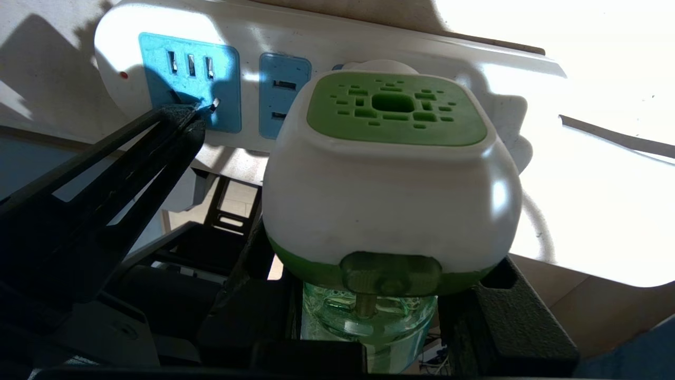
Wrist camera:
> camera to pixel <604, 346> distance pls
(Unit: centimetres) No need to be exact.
about 138 centimetres
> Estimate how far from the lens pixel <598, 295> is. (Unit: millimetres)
about 1417 millimetres
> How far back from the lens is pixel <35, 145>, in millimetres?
about 1169 millimetres
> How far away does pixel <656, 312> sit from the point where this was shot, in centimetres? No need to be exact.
about 122 centimetres
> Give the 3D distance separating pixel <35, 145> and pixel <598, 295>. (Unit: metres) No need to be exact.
about 2.23 metres
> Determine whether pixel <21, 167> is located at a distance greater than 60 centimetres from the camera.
yes
